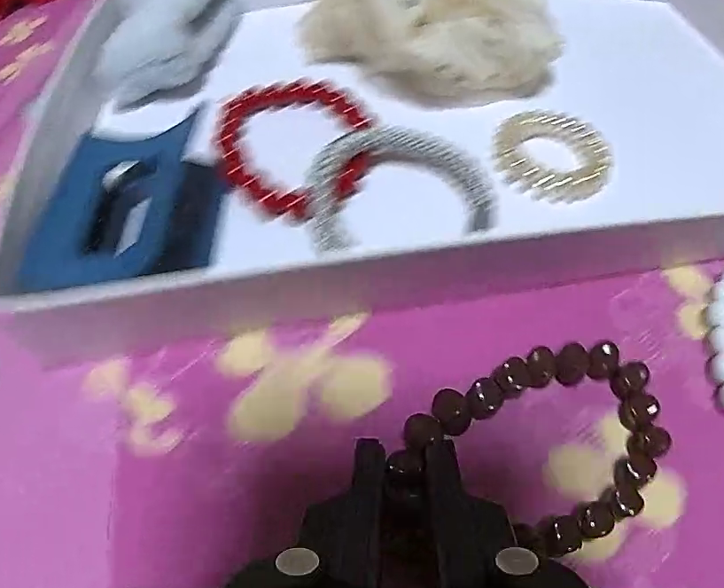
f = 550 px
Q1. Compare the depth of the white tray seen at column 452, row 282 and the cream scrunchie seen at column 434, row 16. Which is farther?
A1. the cream scrunchie

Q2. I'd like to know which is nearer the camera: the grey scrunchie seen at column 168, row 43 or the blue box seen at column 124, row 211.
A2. the blue box

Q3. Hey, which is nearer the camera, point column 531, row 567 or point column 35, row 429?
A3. point column 531, row 567

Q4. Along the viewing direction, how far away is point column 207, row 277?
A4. about 4.8 in

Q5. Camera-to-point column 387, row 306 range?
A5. about 5.9 in

